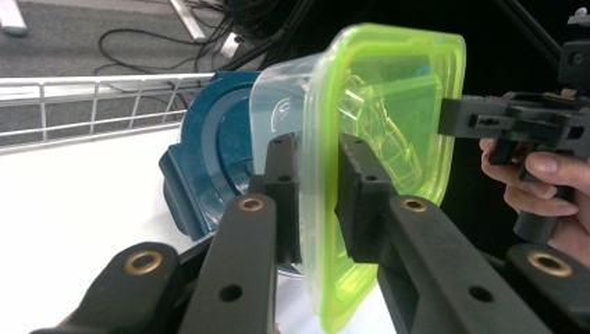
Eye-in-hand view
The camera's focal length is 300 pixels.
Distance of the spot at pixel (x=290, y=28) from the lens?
Roughly 1228 millimeters
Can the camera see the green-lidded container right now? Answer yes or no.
Yes
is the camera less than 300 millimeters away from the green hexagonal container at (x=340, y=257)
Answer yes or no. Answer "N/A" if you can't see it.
N/A
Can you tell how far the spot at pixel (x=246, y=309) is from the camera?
Roughly 49 millimeters
